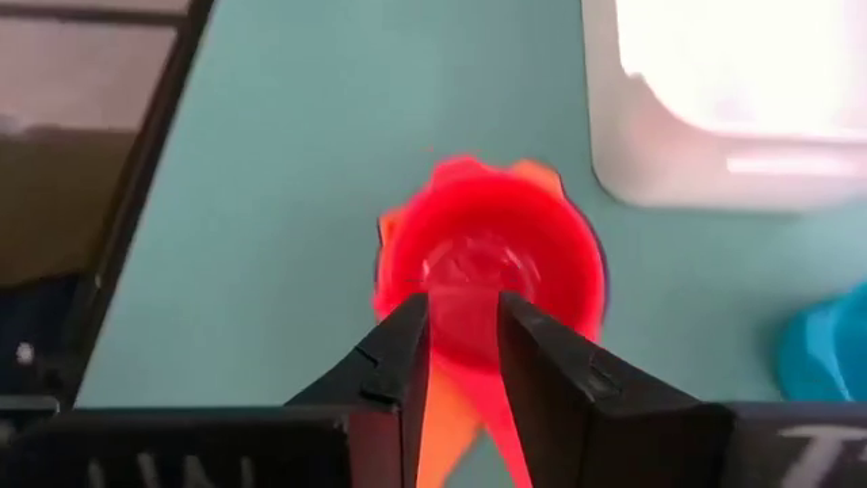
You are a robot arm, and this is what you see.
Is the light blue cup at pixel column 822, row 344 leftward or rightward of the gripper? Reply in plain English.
Aligning the TCP with the light blue cup at pixel column 822, row 344 requires a shift to the right.
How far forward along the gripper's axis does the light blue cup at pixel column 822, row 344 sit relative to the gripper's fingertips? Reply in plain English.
Depth-wise, along the approach, the light blue cup at pixel column 822, row 344 lies in front of the fingers by 0.045m.
